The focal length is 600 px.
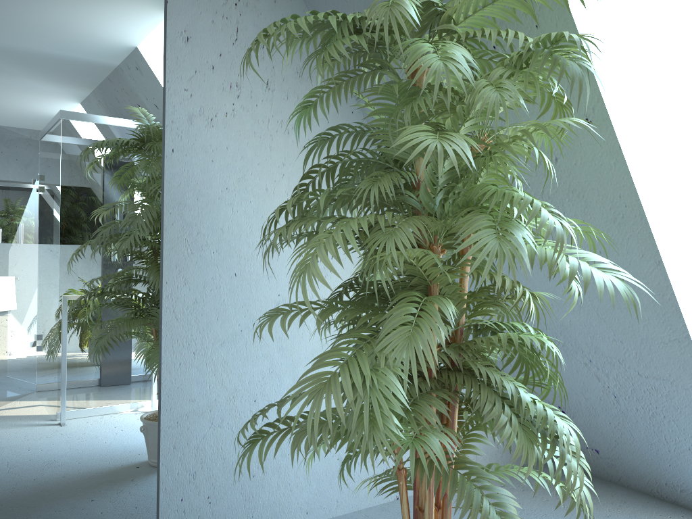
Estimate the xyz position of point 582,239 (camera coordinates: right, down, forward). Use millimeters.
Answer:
(688, -58, 1745)

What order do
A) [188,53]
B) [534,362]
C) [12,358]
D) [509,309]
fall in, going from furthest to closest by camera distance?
[188,53], [12,358], [509,309], [534,362]

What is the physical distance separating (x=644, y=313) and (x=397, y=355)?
1.44m

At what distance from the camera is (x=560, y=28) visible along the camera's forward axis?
181cm

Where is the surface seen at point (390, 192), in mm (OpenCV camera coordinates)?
(102, -155, 1384)

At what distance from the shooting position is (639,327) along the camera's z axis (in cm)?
233

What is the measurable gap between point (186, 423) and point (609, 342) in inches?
68.6

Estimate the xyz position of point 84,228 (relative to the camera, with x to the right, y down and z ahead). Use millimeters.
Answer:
(-904, -109, 2073)

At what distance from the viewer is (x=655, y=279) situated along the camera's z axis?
213 centimetres

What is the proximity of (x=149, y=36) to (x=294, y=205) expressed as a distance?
1.16 m

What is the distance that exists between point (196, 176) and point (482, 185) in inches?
52.3

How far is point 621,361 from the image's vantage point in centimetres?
252

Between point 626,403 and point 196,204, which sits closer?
point 196,204

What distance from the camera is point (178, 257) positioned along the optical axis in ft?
7.36

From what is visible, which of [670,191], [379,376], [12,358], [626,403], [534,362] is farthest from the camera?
[626,403]

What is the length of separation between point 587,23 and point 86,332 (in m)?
1.91

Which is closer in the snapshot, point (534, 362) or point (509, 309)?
point (534, 362)

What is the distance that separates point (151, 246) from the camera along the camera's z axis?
220 centimetres

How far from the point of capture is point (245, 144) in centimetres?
239

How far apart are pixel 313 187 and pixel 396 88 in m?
0.45

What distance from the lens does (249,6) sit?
2.39 metres

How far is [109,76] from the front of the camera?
6.92 ft

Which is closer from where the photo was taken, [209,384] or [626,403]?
[209,384]
